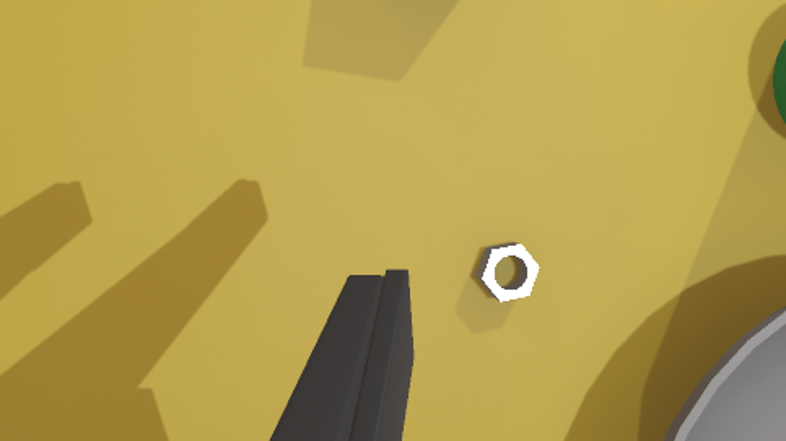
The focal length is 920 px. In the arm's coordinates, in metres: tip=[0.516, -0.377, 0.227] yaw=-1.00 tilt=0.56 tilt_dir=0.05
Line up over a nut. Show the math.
Nut: at (521, 280)
Where the gripper would land: (357, 204)
Gap right in the picture ≈ 0.050 m
Gap up in the picture ≈ -0.024 m
Picture right, in the arm's axes = (cos(yaw), sin(yaw)) = (cos(-1.00), sin(-1.00)) = (0.540, -0.841)
Picture up, in the arm's axes = (-sin(yaw), cos(yaw)) = (0.841, 0.540)
Move = gap right × picture right + gap up × picture up = 0.050 × (0.540, -0.841) + (-0.024) × (0.841, 0.540) = (0.007, -0.055) m
Goal = tip + move = (0.516, -0.377) + (0.007, -0.055) = (0.523, -0.432) m
Distance to move = √(0.007² + (-0.055)²) = 0.055 m
Lined up to begin with (within 0.02 m)? 0.055 ≥ 0.02, so no
